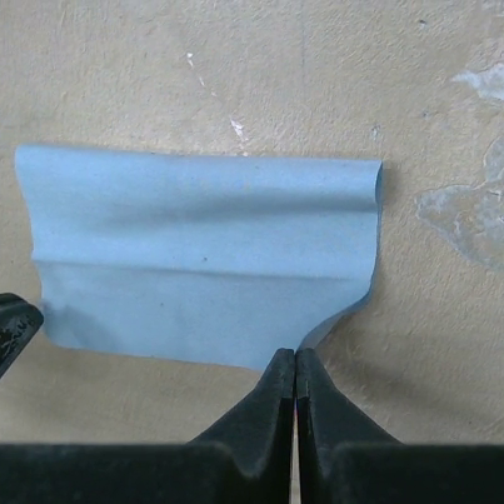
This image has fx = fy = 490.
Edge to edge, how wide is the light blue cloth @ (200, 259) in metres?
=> 0.075 m
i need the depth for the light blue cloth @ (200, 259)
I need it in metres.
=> 0.176 m
